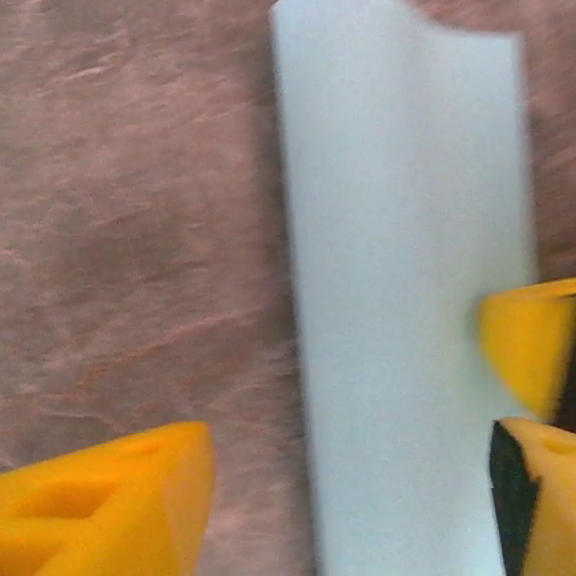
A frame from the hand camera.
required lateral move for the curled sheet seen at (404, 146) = right
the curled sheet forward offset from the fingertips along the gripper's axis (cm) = 8.1
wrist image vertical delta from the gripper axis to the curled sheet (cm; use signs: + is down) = -3.1
